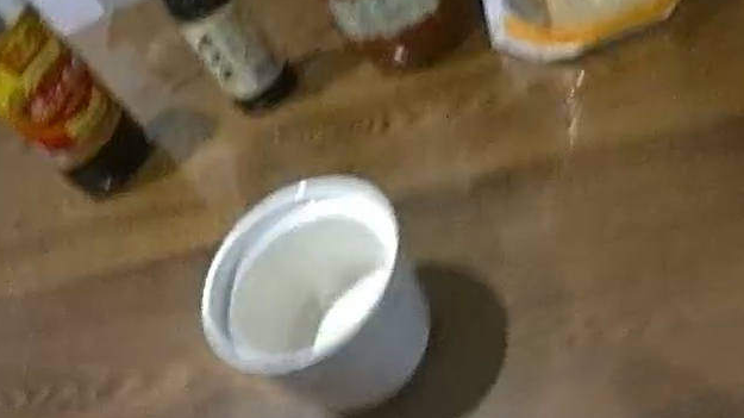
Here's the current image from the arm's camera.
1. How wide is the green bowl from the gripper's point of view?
I don't see any green bowl in this image.
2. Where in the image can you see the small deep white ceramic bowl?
(318, 310)
